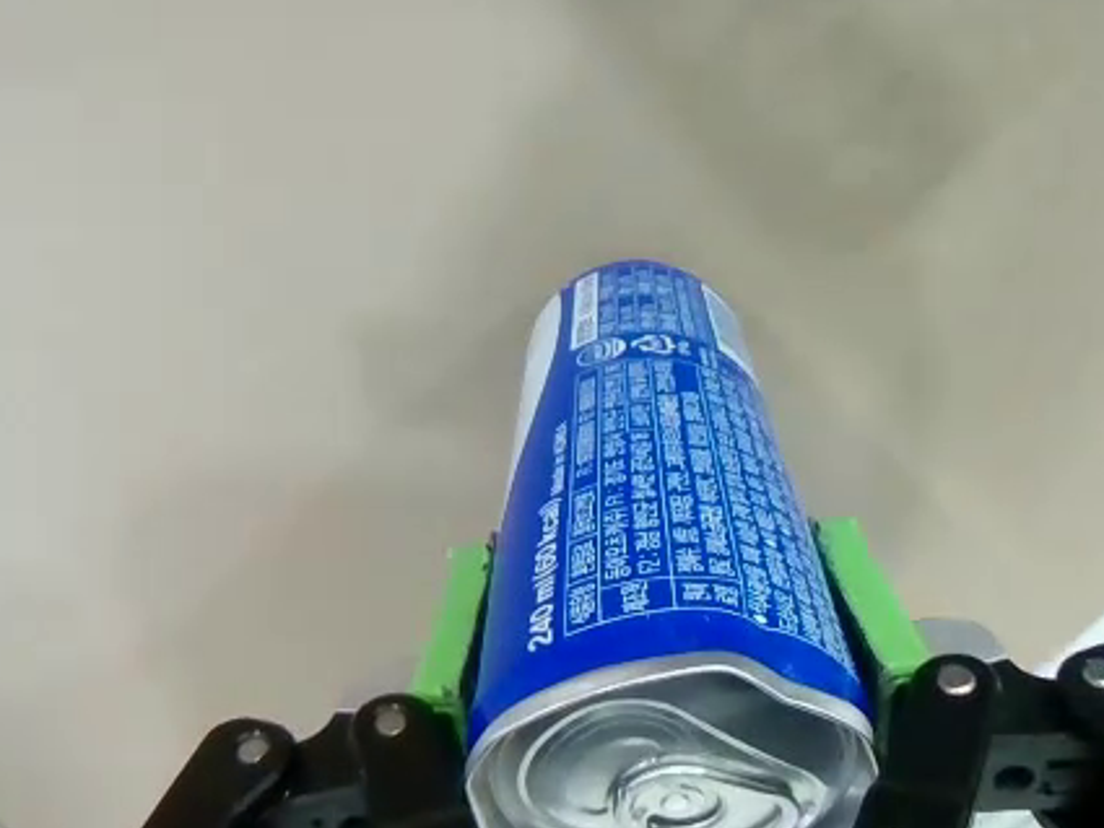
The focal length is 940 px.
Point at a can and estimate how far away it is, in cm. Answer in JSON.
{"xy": [674, 709], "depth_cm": 9.4}
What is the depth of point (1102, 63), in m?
0.227
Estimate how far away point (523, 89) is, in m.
0.220
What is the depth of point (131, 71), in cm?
21.0
